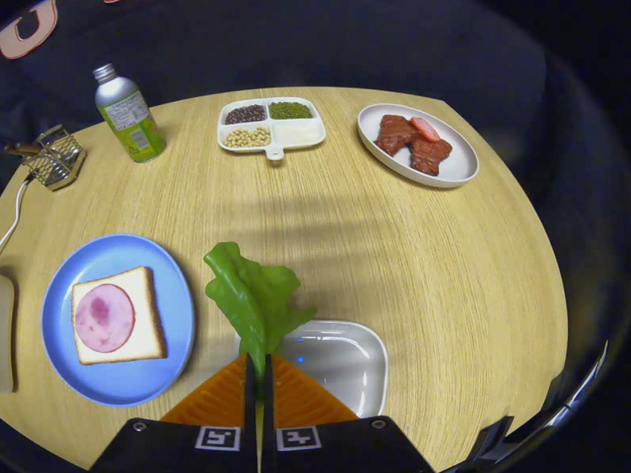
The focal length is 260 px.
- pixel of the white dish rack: White dish rack not found
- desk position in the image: (381,235)
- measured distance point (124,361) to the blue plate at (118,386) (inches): 1.5
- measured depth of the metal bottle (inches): 9.6
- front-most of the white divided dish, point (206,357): point (206,357)
